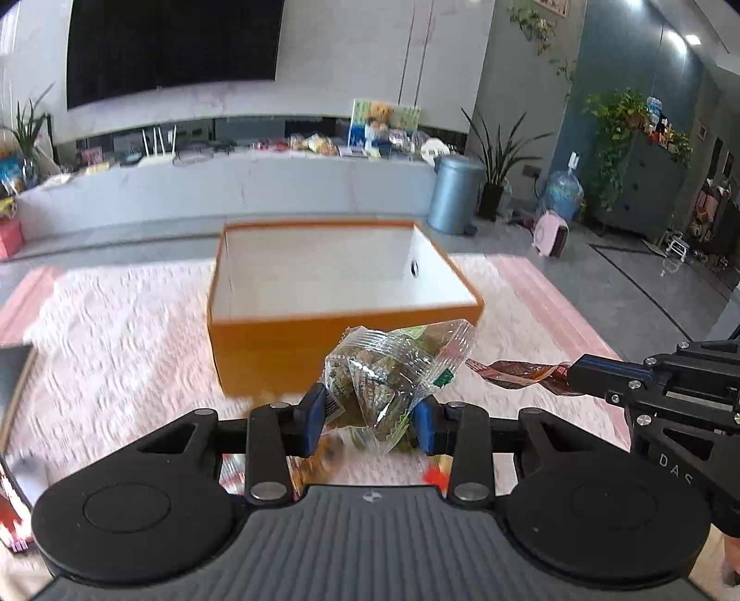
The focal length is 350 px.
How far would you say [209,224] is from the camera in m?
1.51

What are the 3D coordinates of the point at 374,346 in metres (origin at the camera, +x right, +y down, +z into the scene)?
(0.001, 0.016, 0.144)

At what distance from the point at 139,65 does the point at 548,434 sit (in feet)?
6.41

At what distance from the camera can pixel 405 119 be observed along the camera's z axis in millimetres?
1707

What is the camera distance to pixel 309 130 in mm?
1689

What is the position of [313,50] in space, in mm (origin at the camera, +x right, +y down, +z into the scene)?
(-295, -1298, 1360)

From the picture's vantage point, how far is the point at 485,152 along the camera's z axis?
183.2cm

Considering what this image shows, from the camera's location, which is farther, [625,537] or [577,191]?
[577,191]

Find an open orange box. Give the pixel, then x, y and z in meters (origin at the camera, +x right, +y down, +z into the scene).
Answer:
[286,342], at (-0.080, 0.031, 0.317)

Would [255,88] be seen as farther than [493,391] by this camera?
Yes

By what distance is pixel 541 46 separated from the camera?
59.42 inches

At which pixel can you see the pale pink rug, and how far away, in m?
[115,333], 0.389 m

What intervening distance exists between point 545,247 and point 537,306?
1319mm

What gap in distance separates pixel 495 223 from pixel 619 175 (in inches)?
47.67

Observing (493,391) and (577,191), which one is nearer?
(493,391)

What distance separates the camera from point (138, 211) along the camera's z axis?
4.663 ft

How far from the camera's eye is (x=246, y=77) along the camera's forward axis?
1.30 meters

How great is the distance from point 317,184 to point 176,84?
3.023 ft

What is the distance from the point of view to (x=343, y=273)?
0.53 meters
